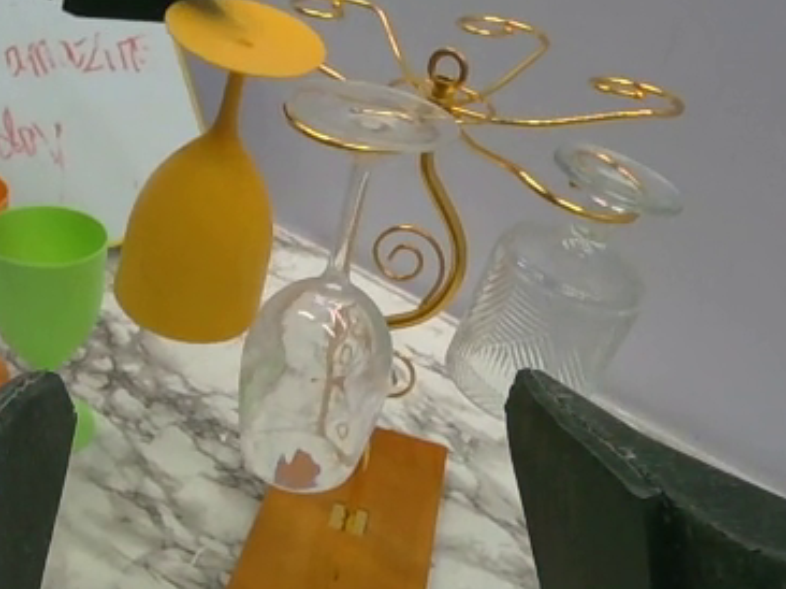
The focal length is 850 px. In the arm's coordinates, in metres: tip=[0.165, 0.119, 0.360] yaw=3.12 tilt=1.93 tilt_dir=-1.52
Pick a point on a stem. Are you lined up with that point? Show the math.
Stem: at (351, 211)
Spot straight below the gripper: below the picture
Offset right in the picture ~ 0.026 m
Offset up in the picture ~ 0.196 m
Picture right, in the arm's axes = (cos(yaw), sin(yaw)) = (cos(3.12), sin(3.12)) = (-1.000, 0.022)
Picture up, in the arm's axes = (-sin(yaw), cos(yaw)) = (-0.022, -1.000)
Move = offset right * picture right + offset up * picture up = 0.026 * (-1.000, 0.022) + 0.196 * (-0.022, -1.000) = (-0.030, -0.195) m
New position = tip + move = (0.165, 0.119) + (-0.030, -0.195) = (0.135, -0.076) m
Distance to move = sqrt((-0.030)**2 + (-0.195)**2) = 0.197 m
Lined up (within 0.02 m)? 0.197 >= 0.02, so no
